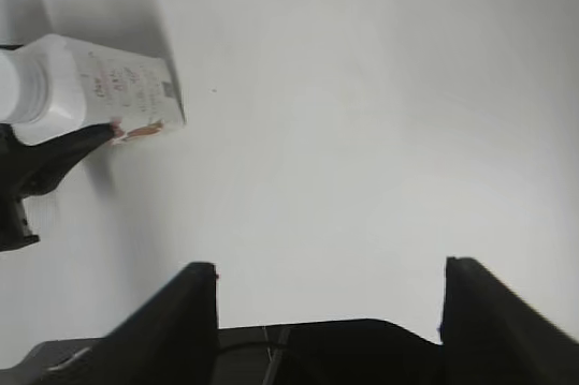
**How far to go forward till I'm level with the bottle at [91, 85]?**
209 mm more.

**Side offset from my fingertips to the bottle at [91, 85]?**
134 mm left, roughly.

